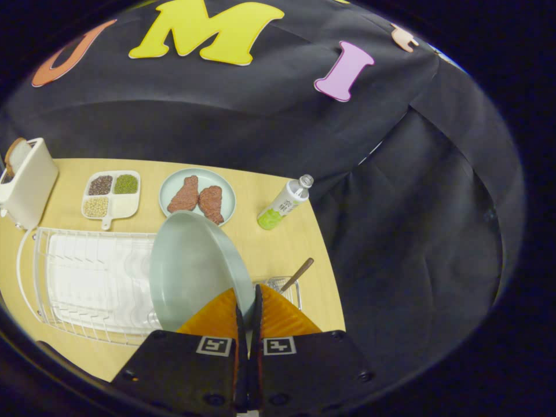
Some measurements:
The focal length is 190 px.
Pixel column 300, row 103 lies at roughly 543 mm from the camera.
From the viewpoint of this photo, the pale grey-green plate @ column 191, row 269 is 190 mm away.
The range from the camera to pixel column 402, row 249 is 714 mm.
